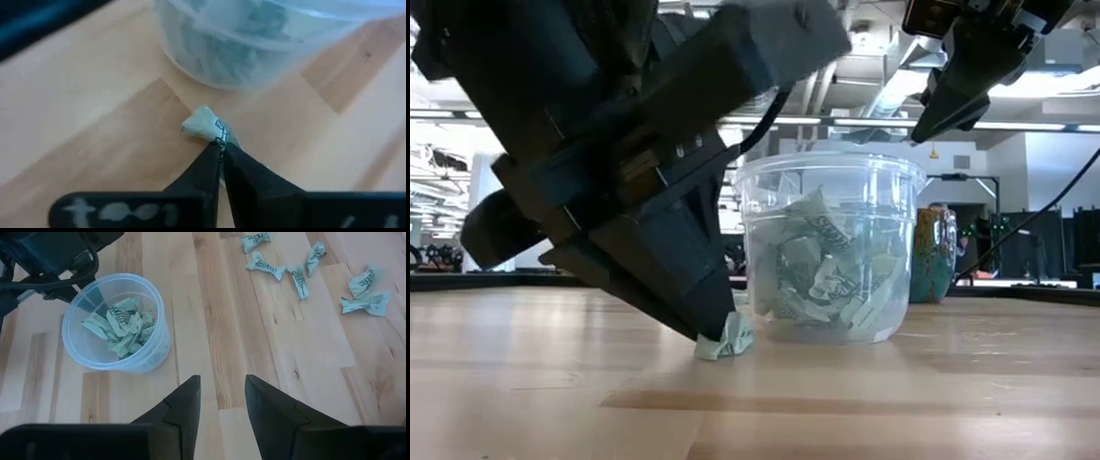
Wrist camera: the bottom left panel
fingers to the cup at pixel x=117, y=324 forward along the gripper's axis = 13 centimeters
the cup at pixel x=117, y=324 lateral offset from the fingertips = left: 11 centimeters
